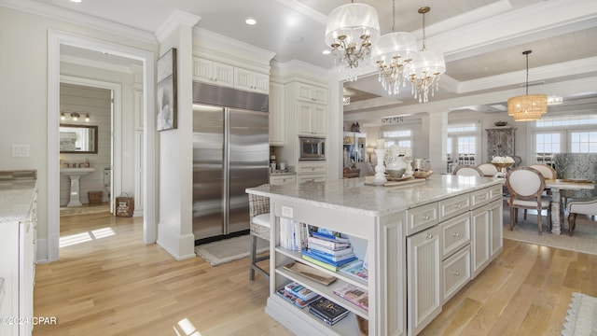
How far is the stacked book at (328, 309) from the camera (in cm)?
176.9
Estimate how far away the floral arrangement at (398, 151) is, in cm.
266.0
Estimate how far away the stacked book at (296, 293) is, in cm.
196.1
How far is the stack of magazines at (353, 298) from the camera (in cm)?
164.0
